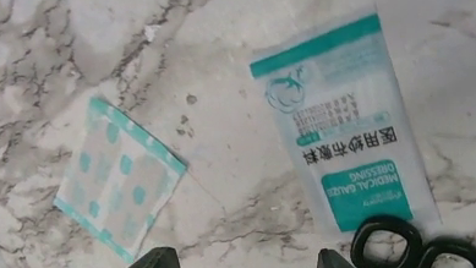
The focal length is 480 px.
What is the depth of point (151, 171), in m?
0.27
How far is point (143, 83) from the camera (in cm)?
24.6
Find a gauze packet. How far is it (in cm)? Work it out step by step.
Position in the image: (329, 78)
Endpoints: (310, 31), (367, 217)
Apparent size = sqrt((367 - 310)**2 + (217 - 31)**2) = 195 px
True size ~ 9.0 cm
Distance = focal length * true size / apparent size = 480 * 9.0 / 195 = 22.2 cm
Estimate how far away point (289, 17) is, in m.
0.21
